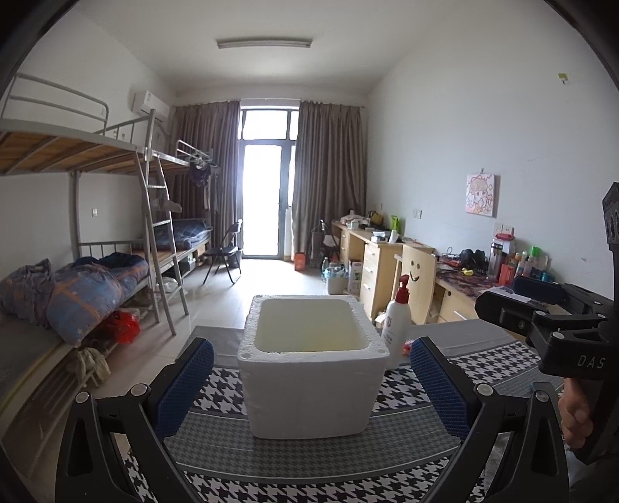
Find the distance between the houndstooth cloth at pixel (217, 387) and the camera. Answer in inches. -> Around 14.8 inches.
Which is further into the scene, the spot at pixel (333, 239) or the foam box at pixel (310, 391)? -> The spot at pixel (333, 239).
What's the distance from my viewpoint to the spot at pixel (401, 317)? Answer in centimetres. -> Around 42.8 centimetres.
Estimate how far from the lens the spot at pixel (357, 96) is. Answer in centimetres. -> Around 332.5 centimetres.
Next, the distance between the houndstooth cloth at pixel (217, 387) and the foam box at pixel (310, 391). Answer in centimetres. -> Around 22.4 centimetres.
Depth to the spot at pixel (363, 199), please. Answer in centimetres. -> Around 384.9 centimetres.
